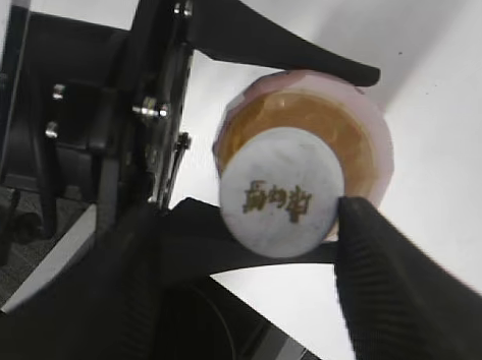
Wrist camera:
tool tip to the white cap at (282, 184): 1.6cm.
